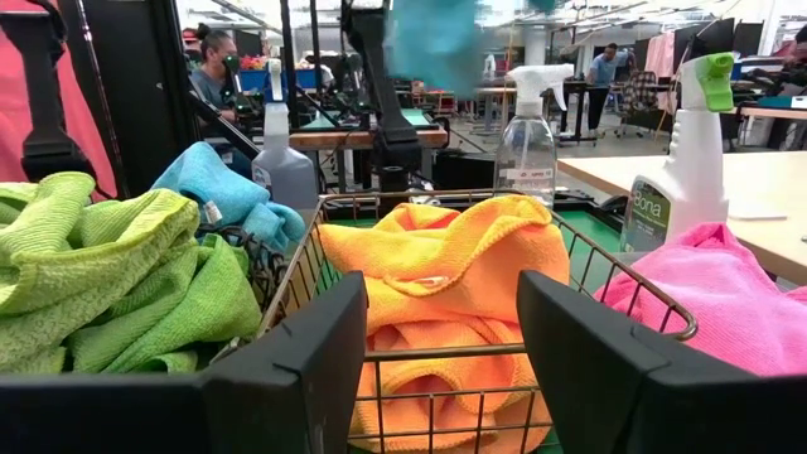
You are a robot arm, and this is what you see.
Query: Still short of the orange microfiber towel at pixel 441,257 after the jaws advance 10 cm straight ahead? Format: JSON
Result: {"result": true}
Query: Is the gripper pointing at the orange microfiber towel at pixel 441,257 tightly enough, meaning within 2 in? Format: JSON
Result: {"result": false}
